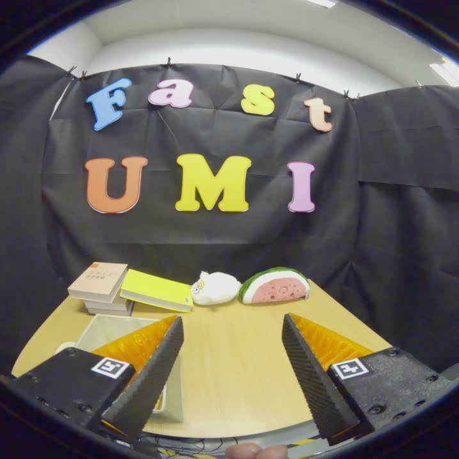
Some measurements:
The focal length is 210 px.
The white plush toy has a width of 0.197 m.
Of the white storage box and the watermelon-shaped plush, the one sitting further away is the watermelon-shaped plush.
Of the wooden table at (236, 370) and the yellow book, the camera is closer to the wooden table.
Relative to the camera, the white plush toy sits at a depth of 0.743 m.
